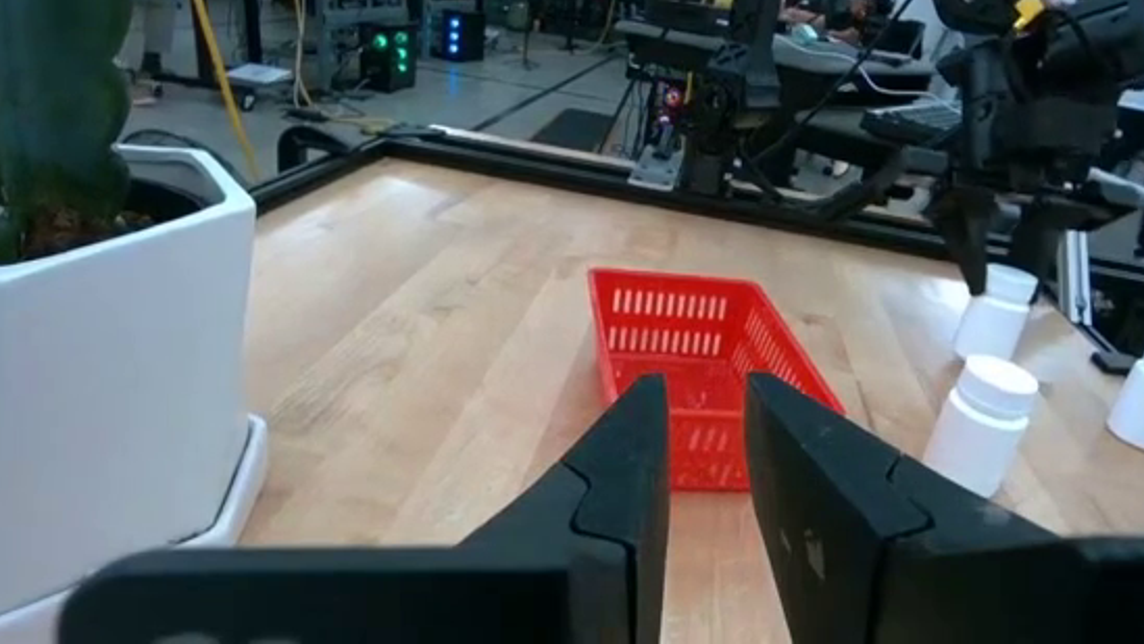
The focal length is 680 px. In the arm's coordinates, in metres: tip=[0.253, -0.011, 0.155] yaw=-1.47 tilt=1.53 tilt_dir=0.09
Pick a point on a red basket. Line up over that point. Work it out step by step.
Red basket: pixel (697, 330)
Where the gripper would land: below the image
Offset right in the image ≈ 0.050 m
Offset up in the image ≈ 0.291 m
Image right, in the arm's axes = (cos(yaw), sin(yaw)) = (cos(-1.47), sin(-1.47)) = (0.101, -0.995)
Image up, in the arm's axes = (-sin(yaw), cos(yaw)) = (0.995, 0.101)
Move = offset right × image right + offset up × image up = 0.050 × (0.101, -0.995) + 0.291 × (0.995, 0.101) = (0.295, -0.020) m
Target = tip + move = (0.253, -0.011) + (0.295, -0.020) = (0.548, -0.031) m
Length of the move = √(0.295² + (-0.020)²) = 0.296 m
Lined up before the move (within 0.02 m)? 0.296 ≥ 0.02, so no
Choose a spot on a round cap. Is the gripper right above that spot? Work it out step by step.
Round cap: pixel (997, 386)
Where the gripper would land: below the image
Offset right in the image ≈ 0.190 m
Offset up in the image ≈ 0.200 m
Image right, in the arm's axes = (cos(yaw), sin(yaw)) = (cos(-1.47), sin(-1.47)) = (0.101, -0.995)
Image up, in the arm's axes = (-sin(yaw), cos(yaw)) = (0.995, 0.101)
Move = offset right × image right + offset up × image up = 0.190 × (0.101, -0.995) + 0.200 × (0.995, 0.101) = (0.218, -0.169) m
Target = tip + move = (0.253, -0.011) + (0.218, -0.169) = (0.471, -0.180) m
Length of the move = √(0.218² + (-0.169)²) = 0.276 m
Lined up (within 0.02 m)? 0.276 ≥ 0.02, so no
